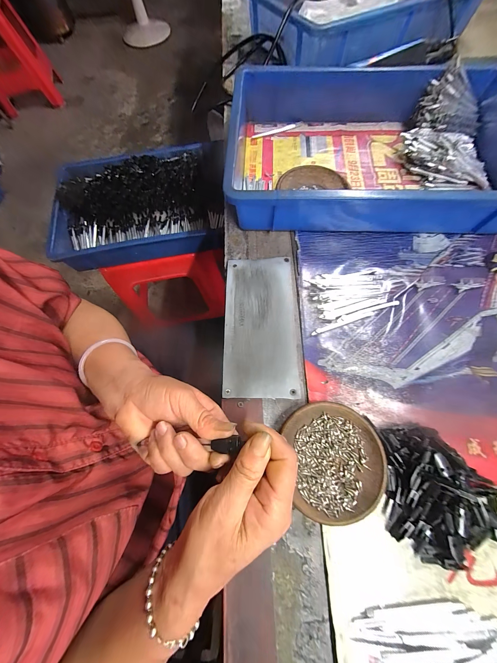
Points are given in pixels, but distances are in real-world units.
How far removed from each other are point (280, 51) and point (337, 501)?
2.560 ft

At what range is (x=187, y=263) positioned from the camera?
0.582 m

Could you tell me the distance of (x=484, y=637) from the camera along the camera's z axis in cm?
21.0

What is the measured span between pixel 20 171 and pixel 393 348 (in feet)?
6.777

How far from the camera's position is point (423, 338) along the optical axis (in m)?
0.307

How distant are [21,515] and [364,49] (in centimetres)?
86.3

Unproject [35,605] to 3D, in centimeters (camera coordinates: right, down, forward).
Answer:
(-13.4, 17.3, 14.6)

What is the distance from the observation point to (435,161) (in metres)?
0.370

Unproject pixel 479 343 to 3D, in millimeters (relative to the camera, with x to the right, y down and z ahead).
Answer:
(300, 15, 302)

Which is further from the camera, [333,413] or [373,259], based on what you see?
[373,259]

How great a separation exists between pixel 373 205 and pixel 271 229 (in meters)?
0.141

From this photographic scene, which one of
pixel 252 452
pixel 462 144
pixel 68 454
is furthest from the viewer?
pixel 462 144

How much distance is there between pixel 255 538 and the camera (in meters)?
0.156

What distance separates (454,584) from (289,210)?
444 millimetres

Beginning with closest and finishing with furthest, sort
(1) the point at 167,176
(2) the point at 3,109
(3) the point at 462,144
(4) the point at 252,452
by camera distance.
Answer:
(4) the point at 252,452
(3) the point at 462,144
(1) the point at 167,176
(2) the point at 3,109

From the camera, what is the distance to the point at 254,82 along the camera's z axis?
39.1 cm

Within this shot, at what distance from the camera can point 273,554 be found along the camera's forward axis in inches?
9.38

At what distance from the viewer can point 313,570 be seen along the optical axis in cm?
23.4

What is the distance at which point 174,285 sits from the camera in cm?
104.4

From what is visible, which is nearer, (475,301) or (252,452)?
(252,452)

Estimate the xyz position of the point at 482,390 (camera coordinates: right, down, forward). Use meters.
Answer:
(0.282, 0.071, 0.280)

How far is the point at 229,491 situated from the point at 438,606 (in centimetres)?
24.8
